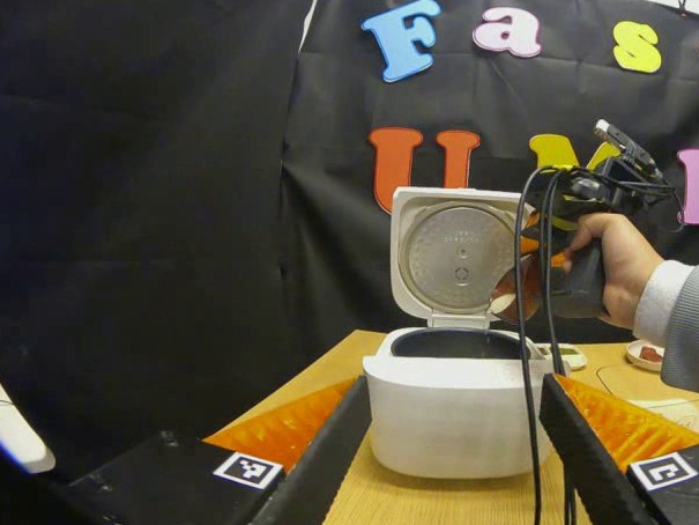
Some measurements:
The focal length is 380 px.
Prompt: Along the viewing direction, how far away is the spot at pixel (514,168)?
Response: 34.3 inches

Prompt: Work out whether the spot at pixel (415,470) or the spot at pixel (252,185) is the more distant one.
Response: the spot at pixel (252,185)

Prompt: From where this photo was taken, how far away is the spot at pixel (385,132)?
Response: 37.1 inches

